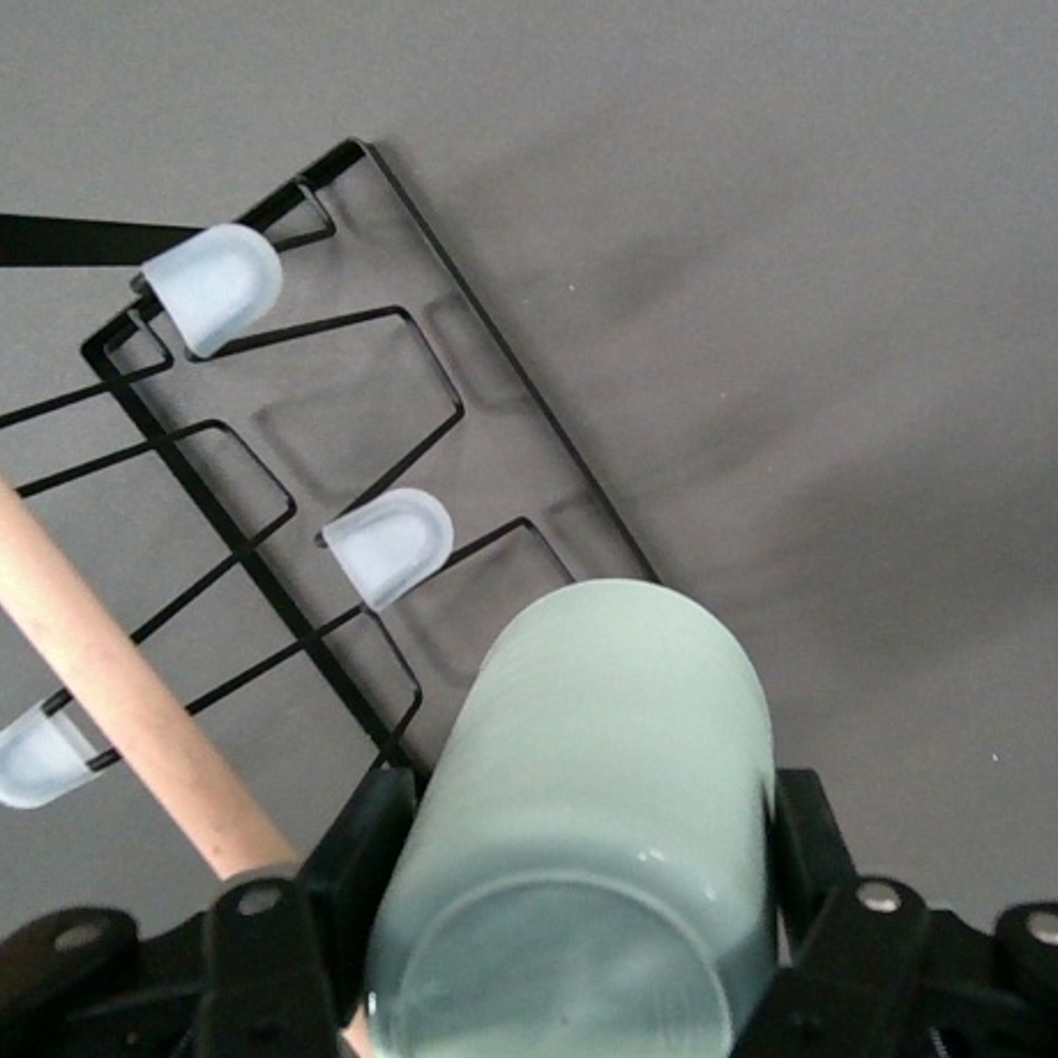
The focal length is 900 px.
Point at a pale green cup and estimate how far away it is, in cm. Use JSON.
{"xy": [577, 909], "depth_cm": 10.9}
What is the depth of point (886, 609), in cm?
34.7
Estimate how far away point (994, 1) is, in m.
0.294
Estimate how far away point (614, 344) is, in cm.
32.6
